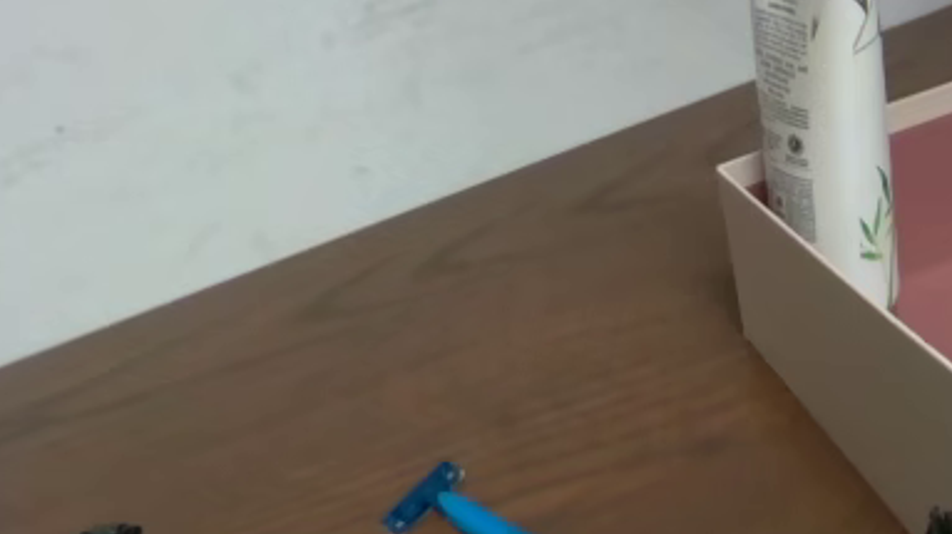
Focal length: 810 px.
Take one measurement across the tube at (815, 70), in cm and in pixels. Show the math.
Physical size ≈ 4.7 cm
Endpoints: (756, 75), (880, 65)
Size in the image = √((880 - 756)² + (75 - 65)²) = 124 px
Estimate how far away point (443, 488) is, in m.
0.35
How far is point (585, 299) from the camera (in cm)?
45.5
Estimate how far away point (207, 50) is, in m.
0.54
